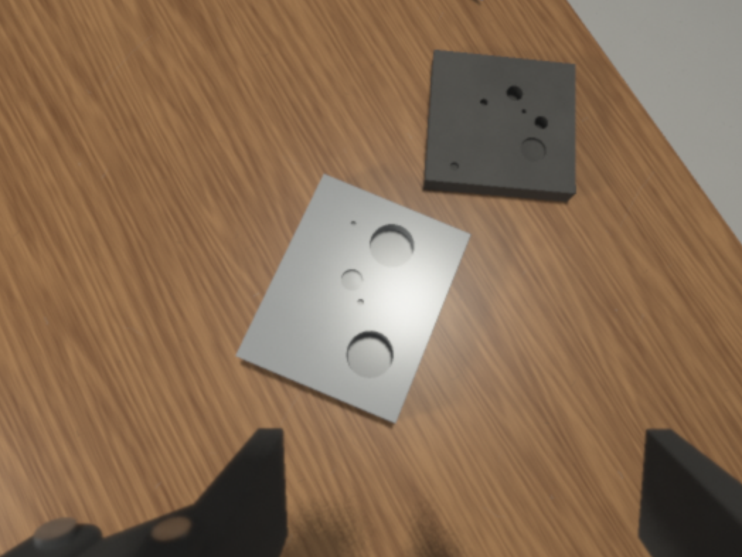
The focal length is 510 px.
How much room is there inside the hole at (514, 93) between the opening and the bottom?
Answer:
~1.5 cm
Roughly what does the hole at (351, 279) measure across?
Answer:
~1.8 cm
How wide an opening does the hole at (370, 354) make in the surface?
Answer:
~3.8 cm
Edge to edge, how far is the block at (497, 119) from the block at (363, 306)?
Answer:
~3.3 cm
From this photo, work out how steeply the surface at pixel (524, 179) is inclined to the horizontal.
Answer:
~0 degrees
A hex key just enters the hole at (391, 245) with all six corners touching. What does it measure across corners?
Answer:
~3.8 cm
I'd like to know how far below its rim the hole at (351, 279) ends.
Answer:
~0.5 cm
